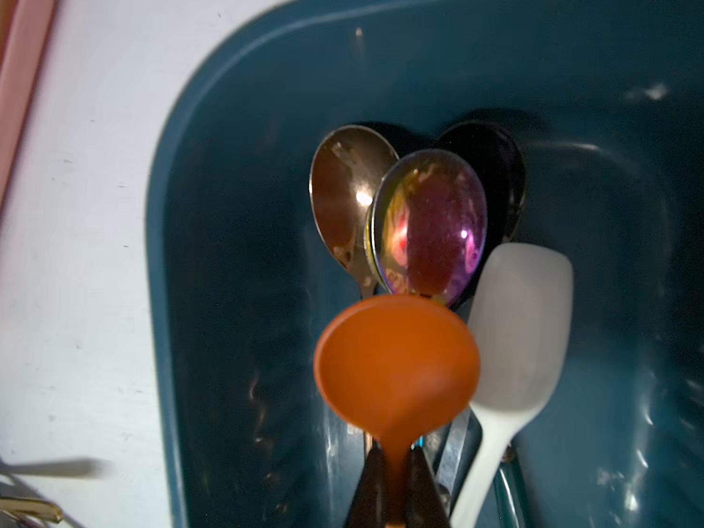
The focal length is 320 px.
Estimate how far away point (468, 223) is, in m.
0.10
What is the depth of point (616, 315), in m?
0.12
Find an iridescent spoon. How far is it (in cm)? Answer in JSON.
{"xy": [427, 217], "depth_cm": 9.4}
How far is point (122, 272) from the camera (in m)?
0.16
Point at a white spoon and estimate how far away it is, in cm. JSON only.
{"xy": [518, 324], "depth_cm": 10.0}
